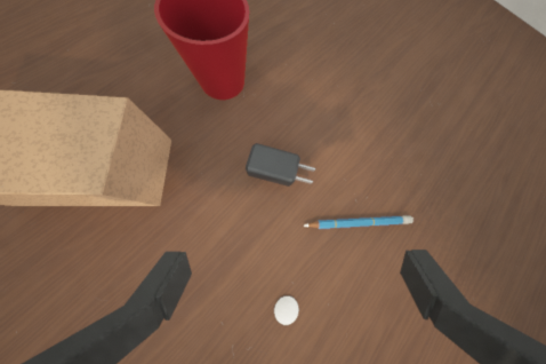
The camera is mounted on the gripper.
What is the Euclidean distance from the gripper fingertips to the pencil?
12.1 cm.
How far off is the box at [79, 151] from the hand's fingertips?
13.9 cm.
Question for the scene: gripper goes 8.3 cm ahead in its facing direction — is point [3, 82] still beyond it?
Yep.
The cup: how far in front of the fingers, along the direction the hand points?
15.5 cm.
